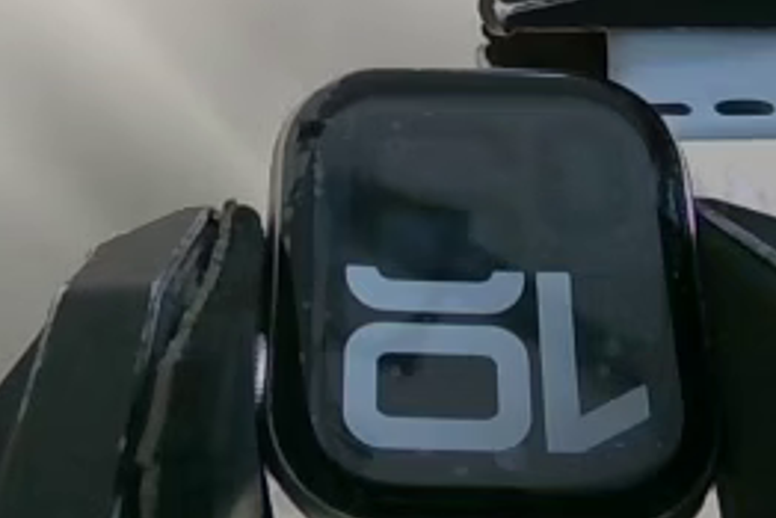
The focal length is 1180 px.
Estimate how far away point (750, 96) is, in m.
0.10
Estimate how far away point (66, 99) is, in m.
0.15
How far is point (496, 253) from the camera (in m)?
0.09
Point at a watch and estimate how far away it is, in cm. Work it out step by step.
Pixel: (487, 412)
Endpoints: (276, 472), (709, 472)
Size in the image = 709 − 276 = 433 px
Physical size ≈ 3.1 cm
Depth = focal length × physical size / size in the image = 1180 × 3.1 / 433 = 8.4 cm
